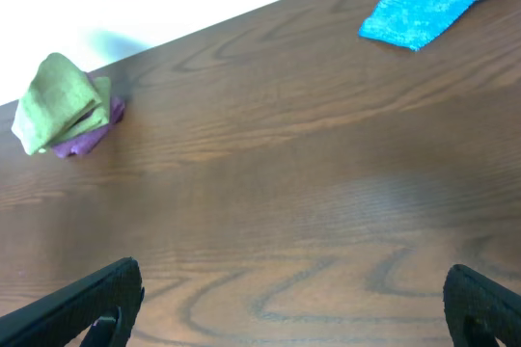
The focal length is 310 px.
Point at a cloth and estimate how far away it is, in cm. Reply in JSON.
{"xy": [60, 96], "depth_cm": 55.2}
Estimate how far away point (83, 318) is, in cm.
7.1
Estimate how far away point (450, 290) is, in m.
0.093
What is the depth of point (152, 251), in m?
0.443
